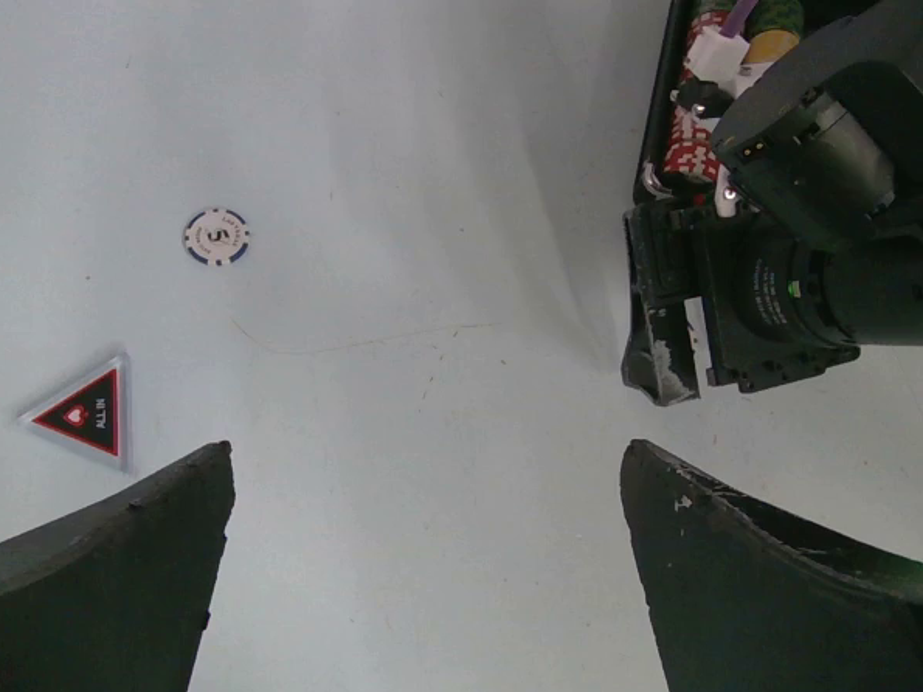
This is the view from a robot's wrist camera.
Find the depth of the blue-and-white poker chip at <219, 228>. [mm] I'd estimate 427 millimeters.
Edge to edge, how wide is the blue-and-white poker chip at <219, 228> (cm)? I'd put it at 4.1 centimeters.
